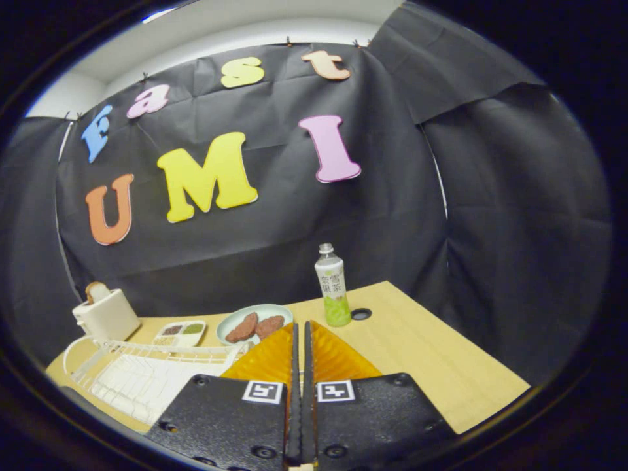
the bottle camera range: 409 mm.
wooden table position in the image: (434, 367)
